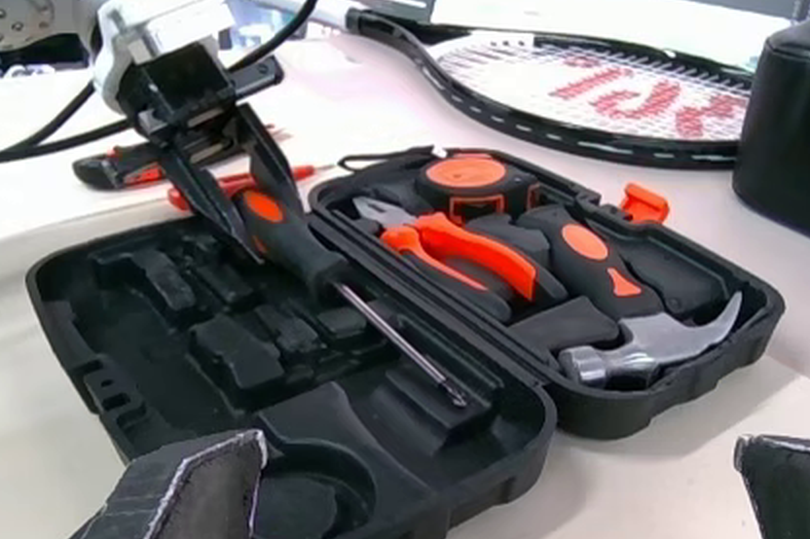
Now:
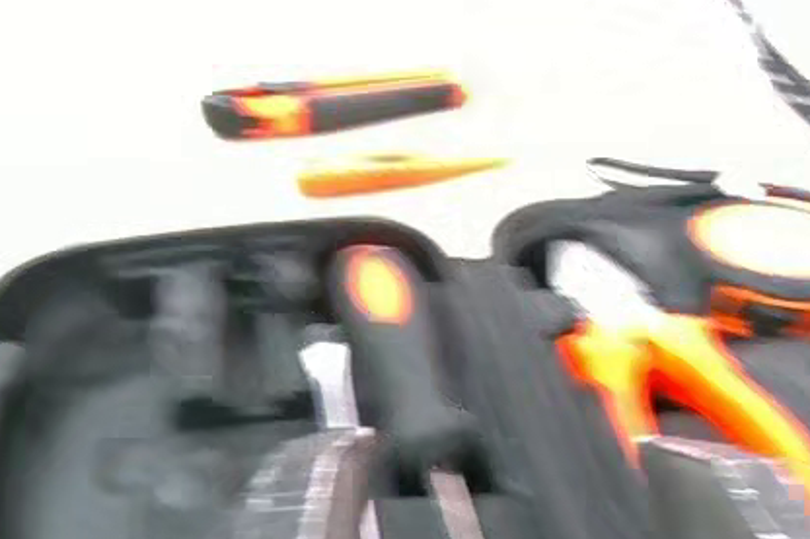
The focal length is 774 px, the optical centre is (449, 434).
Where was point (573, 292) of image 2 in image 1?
[373, 216]
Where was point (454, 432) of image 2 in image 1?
[340, 280]
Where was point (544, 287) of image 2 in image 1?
[355, 217]
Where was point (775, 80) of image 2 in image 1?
[442, 98]
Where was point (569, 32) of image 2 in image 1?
[293, 90]
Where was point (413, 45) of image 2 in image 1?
hidden
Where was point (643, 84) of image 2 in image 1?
[358, 114]
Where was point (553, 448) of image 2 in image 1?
[391, 275]
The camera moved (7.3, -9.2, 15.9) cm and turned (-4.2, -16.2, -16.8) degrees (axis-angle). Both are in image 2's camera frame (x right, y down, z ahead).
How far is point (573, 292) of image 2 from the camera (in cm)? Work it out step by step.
Same point in image 1: (373, 216)
Lens distortion: small
With the camera's turn undone = (373, 216) rotated by (4.2, 16.2, 16.8) degrees = (671, 167)
Parallax in y = 167 - 292 = -125 px
Pixels from centre = 167 - 434 = -267 px
Depth = (focal length · move down - pixels from centre · move ahead) / parallax = (774 · (-9.2) - (-267) · 15.9) / (-125) = (-7120.8 - (-4245.3)) / (-125) = -2875.5 / (-125) = 23.0 cm
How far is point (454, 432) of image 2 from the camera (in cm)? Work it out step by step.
Same point in image 1: (340, 280)
Lens distortion: small
With the camera's turn undone = (340, 280) rotated by (4.2, 16.2, 16.8) degrees = (617, 226)
Parallax in y = 226 - 432 = -206 px
Pixels from centre = 226 - 434 = -208 px
Depth = (focal length · move down - pixels from centre · move ahead) / parallax = (774 · (-9.2) - (-208) · 15.9) / (-206) = (-7120.8 - (-3307.2)) / (-206) = -3813.6 / (-206) = 18.5 cm
